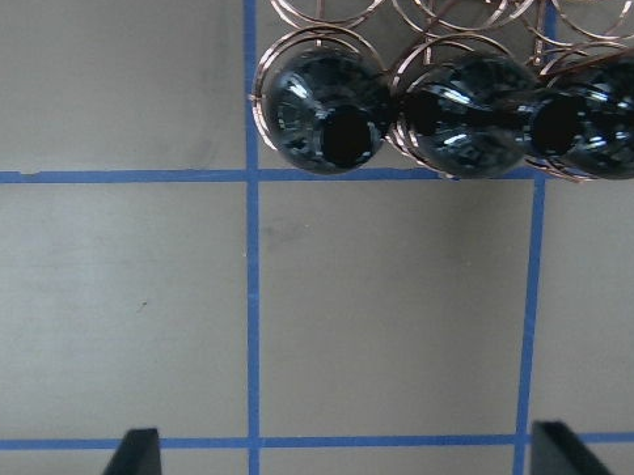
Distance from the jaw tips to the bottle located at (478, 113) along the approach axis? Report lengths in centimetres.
About 16.2 centimetres.
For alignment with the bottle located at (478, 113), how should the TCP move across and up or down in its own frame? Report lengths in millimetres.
Move the gripper 81 millimetres to the right and 92 millimetres up.
